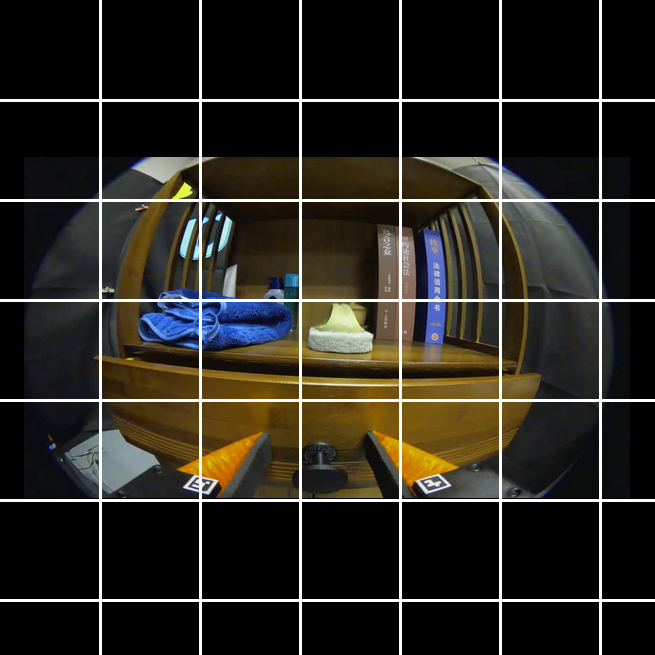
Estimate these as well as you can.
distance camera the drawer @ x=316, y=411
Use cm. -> 12.7
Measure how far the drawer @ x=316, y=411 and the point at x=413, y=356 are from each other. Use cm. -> 13.3
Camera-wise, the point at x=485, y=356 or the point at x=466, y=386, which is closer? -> point at x=466, y=386
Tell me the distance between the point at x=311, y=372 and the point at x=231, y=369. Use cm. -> 7.5
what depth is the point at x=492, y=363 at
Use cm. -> 17.9
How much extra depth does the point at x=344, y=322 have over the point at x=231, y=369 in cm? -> 4.8
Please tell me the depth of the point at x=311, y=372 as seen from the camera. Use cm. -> 17.0
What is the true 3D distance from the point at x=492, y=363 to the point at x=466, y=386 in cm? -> 9.3
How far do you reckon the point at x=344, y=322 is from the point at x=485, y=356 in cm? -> 21.4
